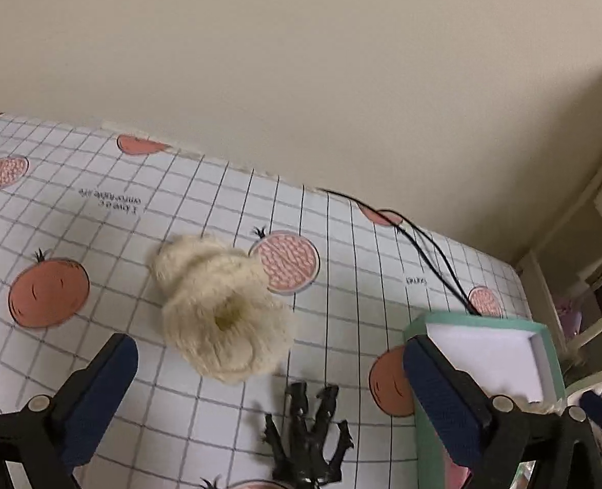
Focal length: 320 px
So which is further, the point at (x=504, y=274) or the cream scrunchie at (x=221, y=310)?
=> I think the point at (x=504, y=274).
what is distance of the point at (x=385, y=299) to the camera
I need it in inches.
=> It's 11.3 inches away.
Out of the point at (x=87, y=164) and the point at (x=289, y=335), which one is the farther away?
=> Probably the point at (x=87, y=164).
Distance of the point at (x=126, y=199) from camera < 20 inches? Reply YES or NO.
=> YES
